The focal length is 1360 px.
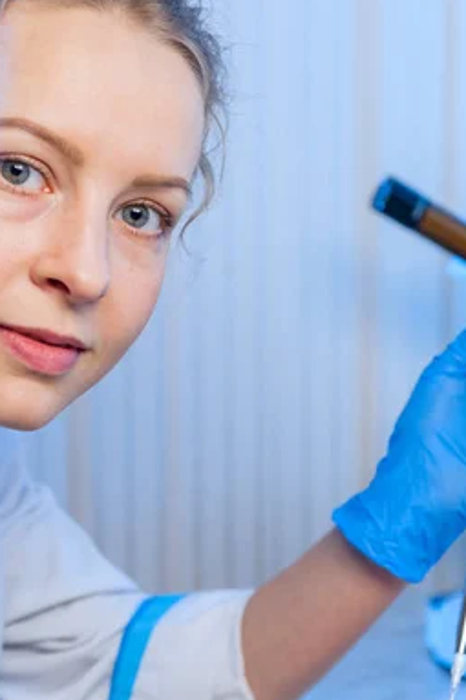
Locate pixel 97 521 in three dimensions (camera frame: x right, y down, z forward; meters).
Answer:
(-0.16, 0.20, 1.57)

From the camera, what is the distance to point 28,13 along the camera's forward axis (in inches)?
37.4

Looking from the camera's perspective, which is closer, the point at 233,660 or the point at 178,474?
the point at 233,660

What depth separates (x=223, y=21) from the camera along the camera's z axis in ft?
5.13

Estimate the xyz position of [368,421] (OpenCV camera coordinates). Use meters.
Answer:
(0.17, 0.09, 1.69)

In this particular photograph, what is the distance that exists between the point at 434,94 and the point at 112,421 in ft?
1.86

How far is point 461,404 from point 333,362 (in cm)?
46

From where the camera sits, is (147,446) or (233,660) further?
(147,446)

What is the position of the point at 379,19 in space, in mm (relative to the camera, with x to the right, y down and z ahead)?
(175, -396, 1648)

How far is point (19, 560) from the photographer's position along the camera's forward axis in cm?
128

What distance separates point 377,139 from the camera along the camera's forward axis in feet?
5.44

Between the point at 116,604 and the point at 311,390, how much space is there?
1.57 feet

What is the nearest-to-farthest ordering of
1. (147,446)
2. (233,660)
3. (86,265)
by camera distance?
1. (86,265)
2. (233,660)
3. (147,446)

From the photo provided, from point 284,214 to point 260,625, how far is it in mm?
574

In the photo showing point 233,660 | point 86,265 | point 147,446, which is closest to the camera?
point 86,265

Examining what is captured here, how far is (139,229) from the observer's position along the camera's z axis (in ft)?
3.30

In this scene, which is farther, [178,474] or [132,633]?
[178,474]

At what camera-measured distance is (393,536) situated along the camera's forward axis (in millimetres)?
1179

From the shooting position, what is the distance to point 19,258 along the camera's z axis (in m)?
0.92

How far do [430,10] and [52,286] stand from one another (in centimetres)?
91

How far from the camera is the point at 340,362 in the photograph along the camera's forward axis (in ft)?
5.48

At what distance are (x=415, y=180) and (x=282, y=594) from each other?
2.18ft

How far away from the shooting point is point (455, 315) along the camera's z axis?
1723 millimetres
